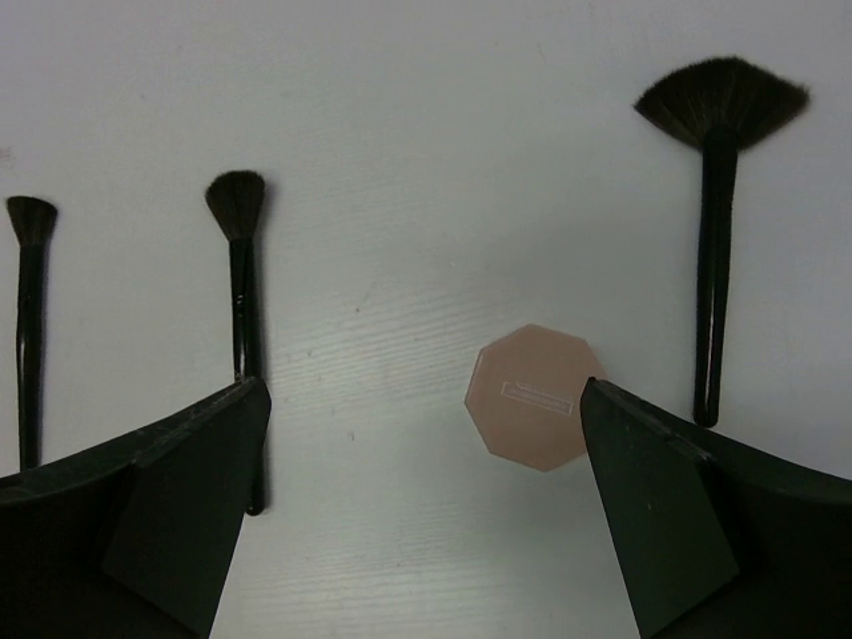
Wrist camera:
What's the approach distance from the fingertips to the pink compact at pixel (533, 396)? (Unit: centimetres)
4.8
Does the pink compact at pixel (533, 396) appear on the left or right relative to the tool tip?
right
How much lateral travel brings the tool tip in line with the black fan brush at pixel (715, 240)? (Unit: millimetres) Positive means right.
143
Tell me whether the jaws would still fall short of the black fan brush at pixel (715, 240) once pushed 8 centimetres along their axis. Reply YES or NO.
YES
